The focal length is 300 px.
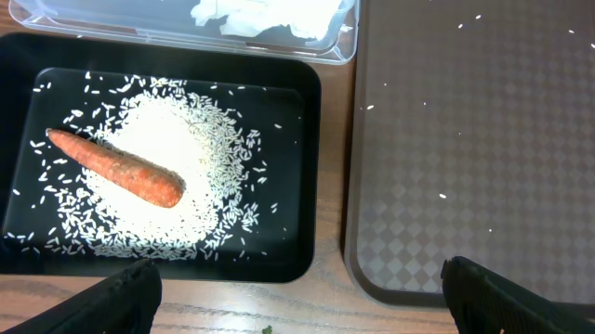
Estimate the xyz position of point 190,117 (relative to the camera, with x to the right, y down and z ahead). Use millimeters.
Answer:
(-103, -47, 283)

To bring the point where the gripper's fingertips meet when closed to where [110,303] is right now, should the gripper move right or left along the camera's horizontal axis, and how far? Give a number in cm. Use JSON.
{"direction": "left", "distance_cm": 4.4}

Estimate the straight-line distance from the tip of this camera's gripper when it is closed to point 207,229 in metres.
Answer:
0.192

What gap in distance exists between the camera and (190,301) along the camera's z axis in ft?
0.849

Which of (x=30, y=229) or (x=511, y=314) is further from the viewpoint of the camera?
(x=30, y=229)

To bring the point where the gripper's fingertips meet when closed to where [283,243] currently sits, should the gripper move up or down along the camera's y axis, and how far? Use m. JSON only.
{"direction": "down", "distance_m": 0.035}

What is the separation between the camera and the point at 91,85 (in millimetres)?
278

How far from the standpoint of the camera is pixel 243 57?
0.270 meters

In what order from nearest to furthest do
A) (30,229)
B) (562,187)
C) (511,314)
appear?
(511,314)
(30,229)
(562,187)

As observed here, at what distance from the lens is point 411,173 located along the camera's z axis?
0.977ft

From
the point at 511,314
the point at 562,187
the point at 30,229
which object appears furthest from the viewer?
the point at 562,187

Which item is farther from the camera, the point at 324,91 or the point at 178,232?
the point at 324,91

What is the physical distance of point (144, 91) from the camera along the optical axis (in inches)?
11.12

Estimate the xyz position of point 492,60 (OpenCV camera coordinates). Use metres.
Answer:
(0.212, -0.118, 0.330)

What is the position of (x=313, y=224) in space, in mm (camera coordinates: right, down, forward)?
(11, 47, 251)

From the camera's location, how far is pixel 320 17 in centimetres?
27.4

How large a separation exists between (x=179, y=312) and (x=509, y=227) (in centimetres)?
32.0

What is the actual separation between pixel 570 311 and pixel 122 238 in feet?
1.388

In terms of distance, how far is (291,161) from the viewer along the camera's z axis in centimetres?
28.8

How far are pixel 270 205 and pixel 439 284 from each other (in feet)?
0.574

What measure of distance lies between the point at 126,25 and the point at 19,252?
0.222 m

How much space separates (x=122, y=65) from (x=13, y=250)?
181mm

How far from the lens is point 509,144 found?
1.030ft

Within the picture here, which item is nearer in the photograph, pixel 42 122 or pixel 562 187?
pixel 42 122

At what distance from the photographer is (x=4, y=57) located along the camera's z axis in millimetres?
249

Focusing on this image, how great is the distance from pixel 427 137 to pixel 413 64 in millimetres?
81

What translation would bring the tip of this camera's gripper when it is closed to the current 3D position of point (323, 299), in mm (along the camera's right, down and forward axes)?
(22, 85, 176)
